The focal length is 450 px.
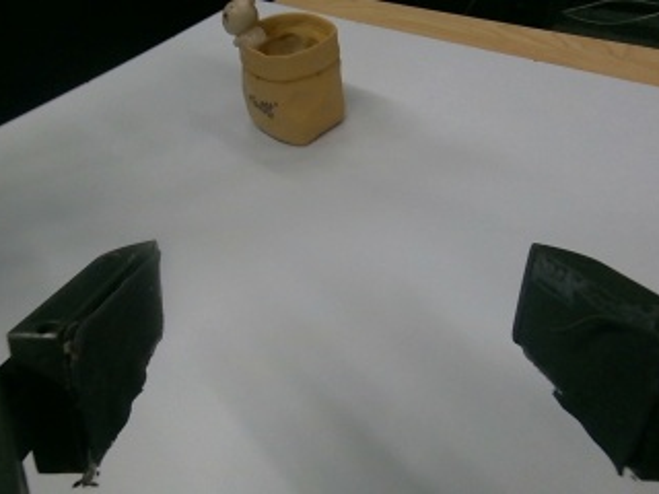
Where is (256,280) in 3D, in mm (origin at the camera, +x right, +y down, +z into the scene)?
(-45, 21, 273)

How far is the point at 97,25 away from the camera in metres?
0.789

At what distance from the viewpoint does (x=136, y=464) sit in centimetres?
20.7

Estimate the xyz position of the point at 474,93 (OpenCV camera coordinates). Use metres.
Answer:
(0.119, -0.127, 0.379)

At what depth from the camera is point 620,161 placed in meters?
0.304

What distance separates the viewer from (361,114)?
1.244 feet

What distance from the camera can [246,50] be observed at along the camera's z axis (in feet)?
1.045

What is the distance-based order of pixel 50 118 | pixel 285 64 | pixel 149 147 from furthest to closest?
pixel 50 118 > pixel 149 147 > pixel 285 64

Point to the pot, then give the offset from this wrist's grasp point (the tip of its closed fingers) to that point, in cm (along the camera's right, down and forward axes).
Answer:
[297,77], offset (-2.3, -12.8, 20.5)

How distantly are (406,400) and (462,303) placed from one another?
0.063 meters

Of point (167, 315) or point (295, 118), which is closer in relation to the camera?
point (167, 315)

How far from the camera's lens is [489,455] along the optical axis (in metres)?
0.195

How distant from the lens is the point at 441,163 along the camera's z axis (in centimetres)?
32.4

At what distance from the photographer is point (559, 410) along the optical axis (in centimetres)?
20.5

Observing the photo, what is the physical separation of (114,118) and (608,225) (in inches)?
16.82

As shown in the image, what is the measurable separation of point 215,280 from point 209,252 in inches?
1.04

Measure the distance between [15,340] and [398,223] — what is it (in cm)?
24.9

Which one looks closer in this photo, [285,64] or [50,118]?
[285,64]
